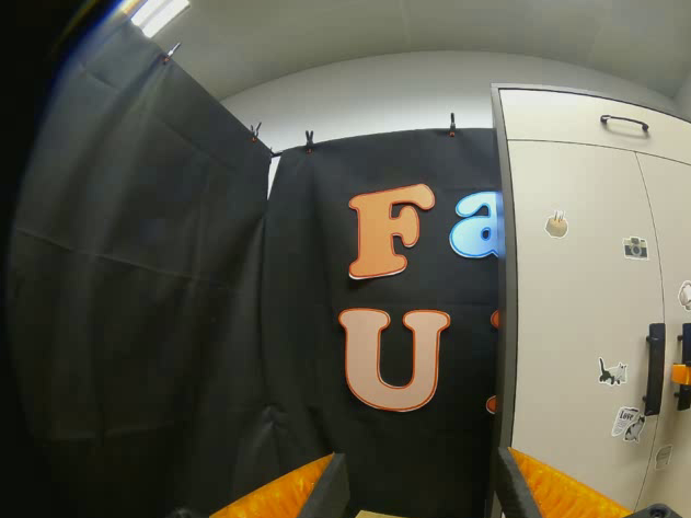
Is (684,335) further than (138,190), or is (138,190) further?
(138,190)

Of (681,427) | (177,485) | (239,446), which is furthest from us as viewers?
(239,446)

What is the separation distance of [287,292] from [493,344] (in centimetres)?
78.4

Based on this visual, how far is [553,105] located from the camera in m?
0.510

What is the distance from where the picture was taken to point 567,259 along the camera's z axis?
0.430m

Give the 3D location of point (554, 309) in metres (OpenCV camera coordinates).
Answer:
(0.290, 0.075, 0.419)

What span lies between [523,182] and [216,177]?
1.005 meters

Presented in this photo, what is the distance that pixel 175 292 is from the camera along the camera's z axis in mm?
941

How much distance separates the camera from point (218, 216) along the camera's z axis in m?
1.174

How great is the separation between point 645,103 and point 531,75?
1795mm

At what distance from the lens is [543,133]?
502 millimetres

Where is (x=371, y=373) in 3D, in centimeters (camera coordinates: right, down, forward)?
(7.3, 40.2, 102.4)

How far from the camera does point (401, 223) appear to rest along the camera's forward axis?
110.4 cm

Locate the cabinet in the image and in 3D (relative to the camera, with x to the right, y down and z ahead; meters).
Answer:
(583, 288), at (0.333, 0.039, 0.409)

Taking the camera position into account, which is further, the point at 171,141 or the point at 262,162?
the point at 262,162

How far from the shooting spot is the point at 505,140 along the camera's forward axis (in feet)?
1.723

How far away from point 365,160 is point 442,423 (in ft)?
3.569

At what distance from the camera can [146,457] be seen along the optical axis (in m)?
0.674
